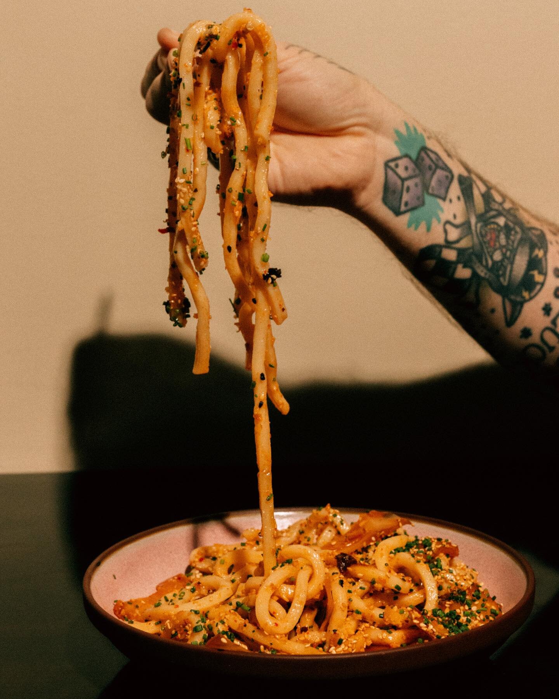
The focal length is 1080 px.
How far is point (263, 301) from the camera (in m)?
0.573
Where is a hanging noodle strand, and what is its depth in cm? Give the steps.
Position in the image: (240, 148)
Endpoints: (211, 22), (265, 572)
Size in the image = √((265 − 211)² + (572 − 22)²) = 553 px
Physical size ≈ 28.8 cm
Distance from the camera = focal length × physical size ÷ size in the image = 1080 × 28.8 ÷ 553 = 56.2 cm
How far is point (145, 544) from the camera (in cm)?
58.1
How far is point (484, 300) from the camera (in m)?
0.806
